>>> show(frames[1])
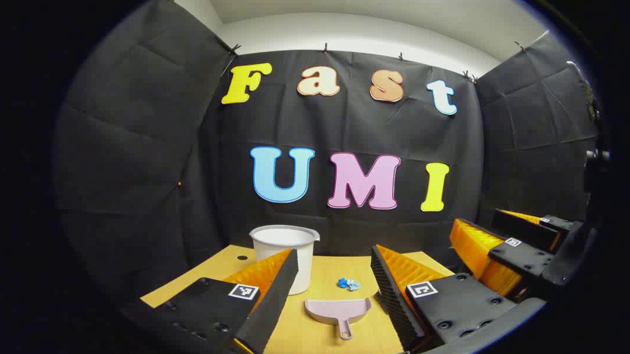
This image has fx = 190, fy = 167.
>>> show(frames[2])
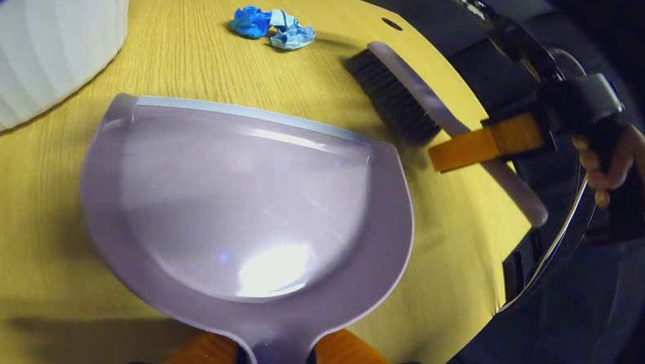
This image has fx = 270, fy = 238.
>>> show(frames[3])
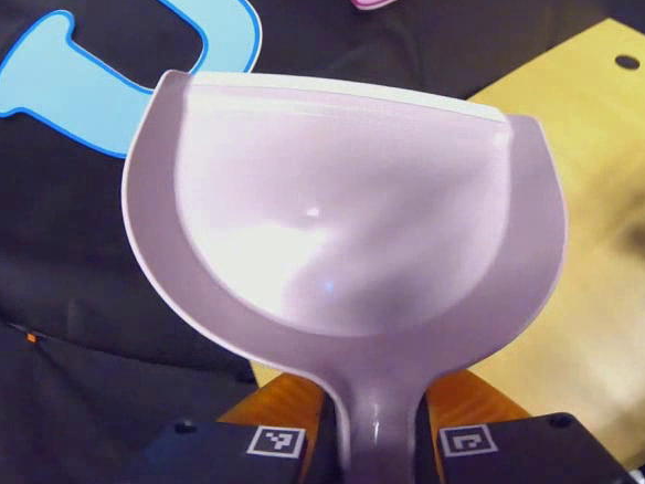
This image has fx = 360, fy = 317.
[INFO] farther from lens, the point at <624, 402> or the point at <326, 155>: The point at <624, 402>
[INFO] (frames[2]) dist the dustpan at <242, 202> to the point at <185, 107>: 8.1 centimeters
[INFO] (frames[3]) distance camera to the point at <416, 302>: 14.5 centimeters
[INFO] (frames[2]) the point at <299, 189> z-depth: 16.2 centimeters
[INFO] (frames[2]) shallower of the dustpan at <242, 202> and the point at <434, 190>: The dustpan at <242, 202>
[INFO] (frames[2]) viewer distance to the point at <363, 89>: 25.9 centimeters
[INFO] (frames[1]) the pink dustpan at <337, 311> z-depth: 40.2 centimeters
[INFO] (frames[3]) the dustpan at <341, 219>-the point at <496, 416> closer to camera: The point at <496, 416>
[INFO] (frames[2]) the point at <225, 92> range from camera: 18.2 centimeters
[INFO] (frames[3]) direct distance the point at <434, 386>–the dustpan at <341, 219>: 8.6 centimeters
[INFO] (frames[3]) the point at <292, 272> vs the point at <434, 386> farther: The point at <292, 272>
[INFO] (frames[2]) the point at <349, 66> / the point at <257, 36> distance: 10.5 centimeters
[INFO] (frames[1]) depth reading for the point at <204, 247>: 90.0 centimeters
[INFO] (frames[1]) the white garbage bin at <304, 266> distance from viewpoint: 52.1 centimeters
